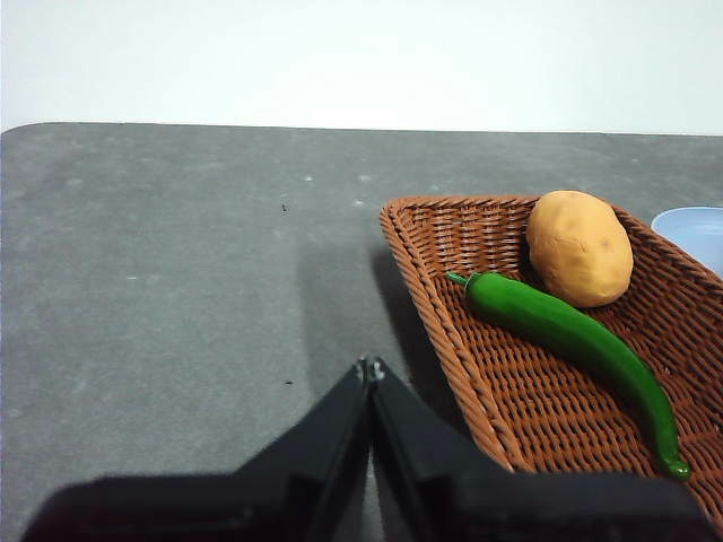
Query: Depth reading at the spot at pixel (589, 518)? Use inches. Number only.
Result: 2.0
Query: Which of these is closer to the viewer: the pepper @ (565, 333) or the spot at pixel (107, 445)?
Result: spot at pixel (107, 445)
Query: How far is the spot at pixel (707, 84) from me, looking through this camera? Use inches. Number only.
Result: 31.8
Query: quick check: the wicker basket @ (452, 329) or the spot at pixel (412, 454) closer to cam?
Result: spot at pixel (412, 454)
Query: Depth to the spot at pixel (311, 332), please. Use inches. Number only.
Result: 13.5
